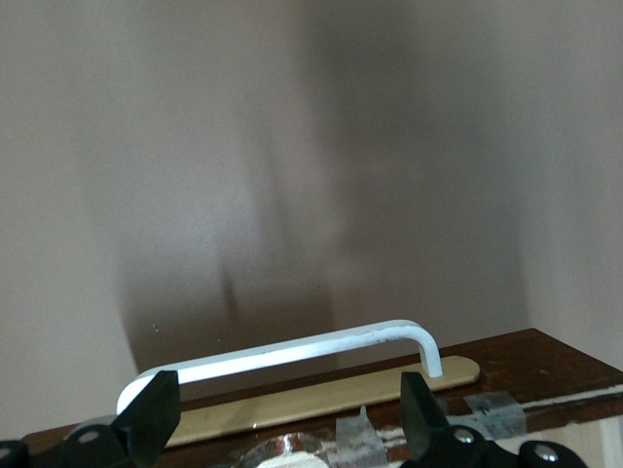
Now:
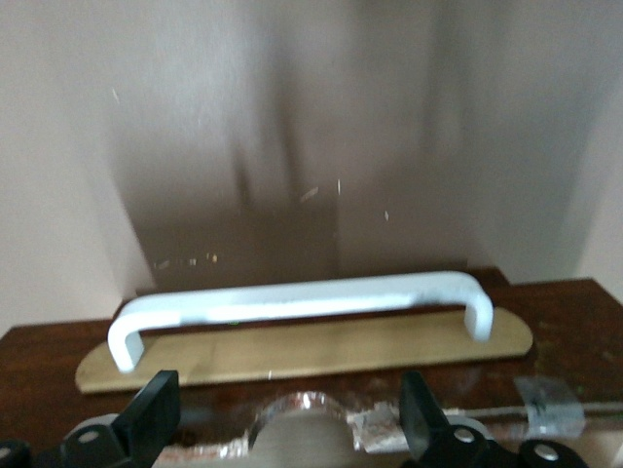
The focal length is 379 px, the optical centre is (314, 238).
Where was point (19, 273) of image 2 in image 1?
out of view
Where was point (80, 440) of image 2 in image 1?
on the gripper
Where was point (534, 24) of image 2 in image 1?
[461, 247]
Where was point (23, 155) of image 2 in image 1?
[78, 385]
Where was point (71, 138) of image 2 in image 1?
[118, 367]
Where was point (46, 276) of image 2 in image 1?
out of view
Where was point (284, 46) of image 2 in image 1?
[283, 283]
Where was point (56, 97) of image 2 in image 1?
[112, 337]
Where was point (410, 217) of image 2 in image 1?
hidden
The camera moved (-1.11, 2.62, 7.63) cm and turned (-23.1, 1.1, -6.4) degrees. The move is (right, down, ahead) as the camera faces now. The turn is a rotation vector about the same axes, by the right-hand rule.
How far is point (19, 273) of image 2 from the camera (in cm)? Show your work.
In image 1: out of view, so can't triangulate
Depth by eye ~ 32.4 cm
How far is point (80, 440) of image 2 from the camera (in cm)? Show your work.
In image 1: it moves with the camera, so can't triangulate
Depth by eye ~ 10.4 cm
